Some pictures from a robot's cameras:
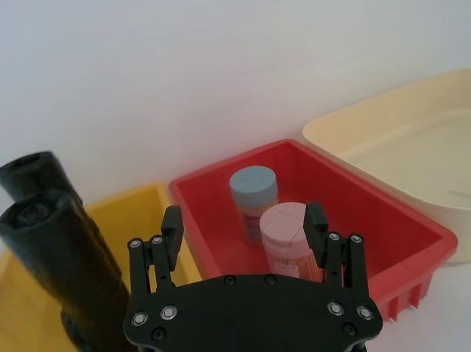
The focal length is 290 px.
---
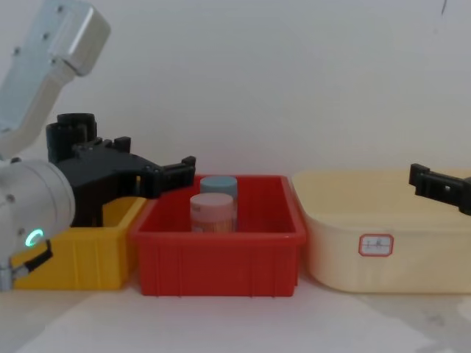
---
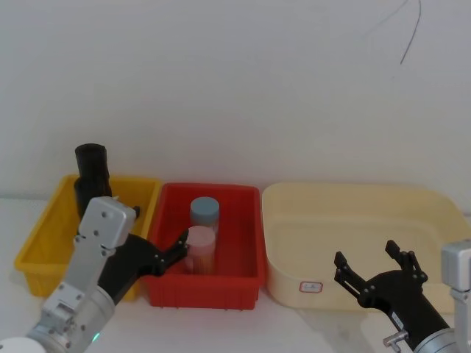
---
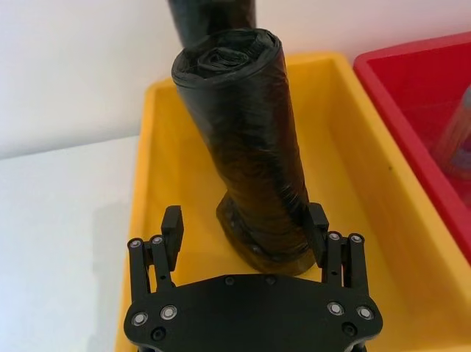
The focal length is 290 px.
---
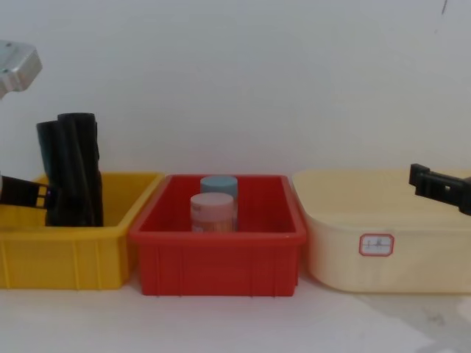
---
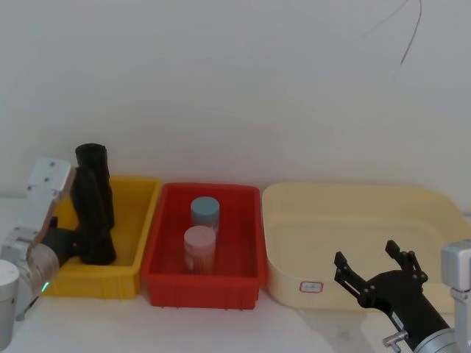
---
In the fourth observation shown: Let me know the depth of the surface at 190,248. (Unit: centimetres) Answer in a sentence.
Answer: In camera coordinates, the surface at 190,248 has a depth of 24.2 centimeters.
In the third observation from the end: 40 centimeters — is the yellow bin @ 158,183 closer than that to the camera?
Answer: Yes.
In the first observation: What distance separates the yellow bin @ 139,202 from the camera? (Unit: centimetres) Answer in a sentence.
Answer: The distance from the camera to the yellow bin @ 139,202 is 35.8 centimeters.
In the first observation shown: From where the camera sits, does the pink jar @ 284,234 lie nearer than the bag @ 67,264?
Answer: No.
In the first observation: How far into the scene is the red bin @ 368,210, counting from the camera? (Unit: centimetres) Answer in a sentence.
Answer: In camera coordinates, the red bin @ 368,210 has a depth of 29.0 centimeters.
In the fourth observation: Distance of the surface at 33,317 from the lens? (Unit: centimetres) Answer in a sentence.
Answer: From where the picture was taken, the surface at 33,317 is about 22.7 centimeters away.
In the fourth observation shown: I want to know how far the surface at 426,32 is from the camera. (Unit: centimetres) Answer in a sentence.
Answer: The distance from the camera to the surface at 426,32 comes out to 27.4 centimeters.
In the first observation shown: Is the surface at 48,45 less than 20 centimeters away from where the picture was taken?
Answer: No.
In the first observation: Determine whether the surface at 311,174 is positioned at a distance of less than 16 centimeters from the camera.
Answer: No.
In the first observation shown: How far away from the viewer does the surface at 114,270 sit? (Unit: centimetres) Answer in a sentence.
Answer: The range from the camera to the surface at 114,270 is 22.3 centimeters.
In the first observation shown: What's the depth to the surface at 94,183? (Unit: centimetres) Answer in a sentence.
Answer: In camera coordinates, the surface at 94,183 has a depth of 34.6 centimeters.
